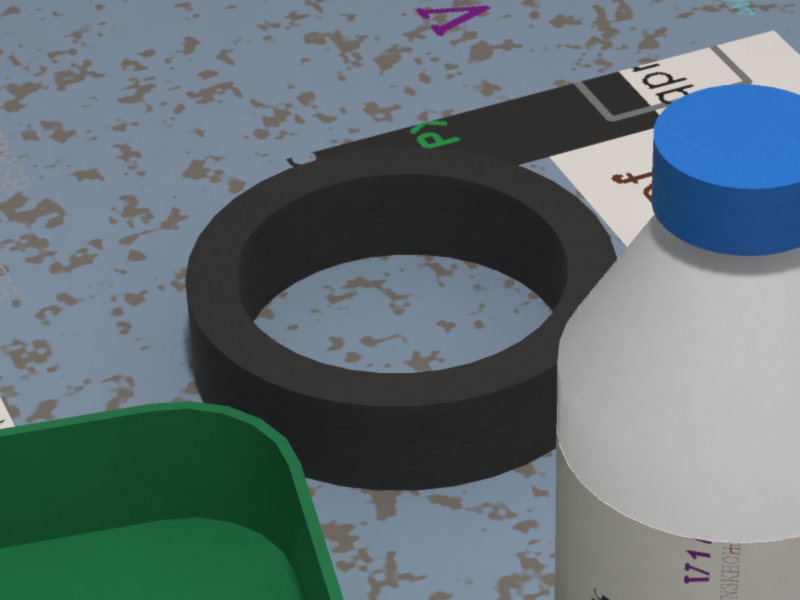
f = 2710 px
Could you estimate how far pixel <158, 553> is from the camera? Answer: ~576 mm.
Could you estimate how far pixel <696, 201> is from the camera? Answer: ~427 mm.
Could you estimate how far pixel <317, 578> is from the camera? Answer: ~534 mm.
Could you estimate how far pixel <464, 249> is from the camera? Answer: ~659 mm.
